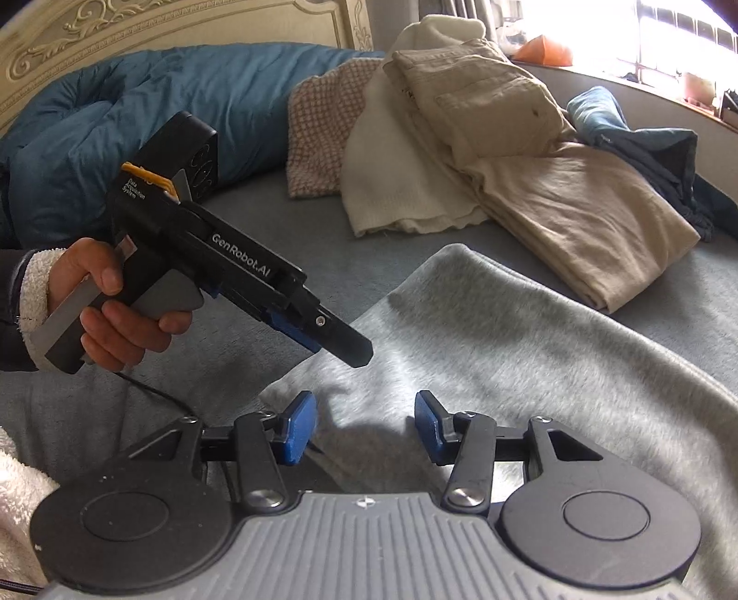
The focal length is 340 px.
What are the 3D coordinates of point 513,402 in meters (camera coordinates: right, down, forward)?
(0.089, 0.052, 0.192)

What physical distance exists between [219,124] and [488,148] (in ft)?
1.529

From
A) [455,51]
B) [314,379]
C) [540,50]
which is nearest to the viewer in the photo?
[314,379]

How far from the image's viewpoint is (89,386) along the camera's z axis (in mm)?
289

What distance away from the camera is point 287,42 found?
680mm

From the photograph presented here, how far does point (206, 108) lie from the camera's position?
506 millimetres

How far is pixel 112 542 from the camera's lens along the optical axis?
1.35 inches

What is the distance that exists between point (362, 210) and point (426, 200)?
0.260 ft

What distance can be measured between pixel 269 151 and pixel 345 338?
532 mm

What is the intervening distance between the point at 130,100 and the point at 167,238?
616 mm

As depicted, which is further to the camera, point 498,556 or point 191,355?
point 191,355

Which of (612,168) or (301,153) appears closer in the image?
(612,168)

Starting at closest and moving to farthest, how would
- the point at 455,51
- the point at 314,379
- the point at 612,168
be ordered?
1. the point at 314,379
2. the point at 612,168
3. the point at 455,51

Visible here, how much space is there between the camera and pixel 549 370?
0.650ft

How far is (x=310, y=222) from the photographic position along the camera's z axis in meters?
0.434

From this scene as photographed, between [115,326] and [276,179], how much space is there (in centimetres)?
49.1

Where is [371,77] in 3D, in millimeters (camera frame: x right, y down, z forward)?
(7, -383, 454)

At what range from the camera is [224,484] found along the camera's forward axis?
0.202 metres

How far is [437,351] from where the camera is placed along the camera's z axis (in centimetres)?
23.7

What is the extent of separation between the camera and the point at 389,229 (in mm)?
386

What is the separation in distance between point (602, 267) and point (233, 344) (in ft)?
1.111

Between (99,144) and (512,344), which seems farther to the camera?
(99,144)

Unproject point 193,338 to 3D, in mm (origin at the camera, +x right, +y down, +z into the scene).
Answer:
(-172, 21, 312)
